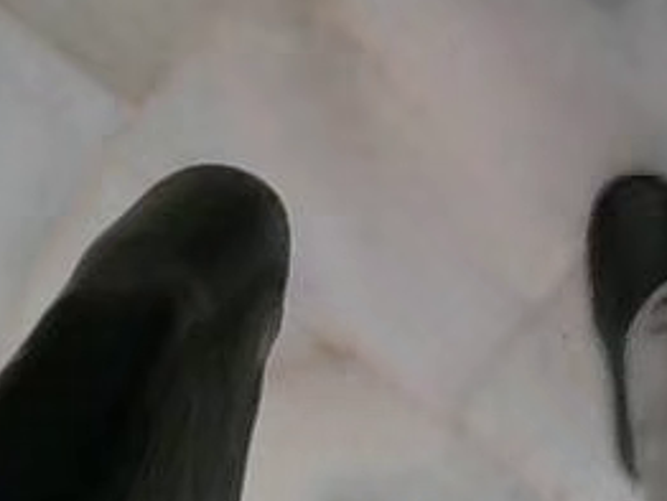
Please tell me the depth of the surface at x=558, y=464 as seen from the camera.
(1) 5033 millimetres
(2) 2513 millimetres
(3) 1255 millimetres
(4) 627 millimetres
4

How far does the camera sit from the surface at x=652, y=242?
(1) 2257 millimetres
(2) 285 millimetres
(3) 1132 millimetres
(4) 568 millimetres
4

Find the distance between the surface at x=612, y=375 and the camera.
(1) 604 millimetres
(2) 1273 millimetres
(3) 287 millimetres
1

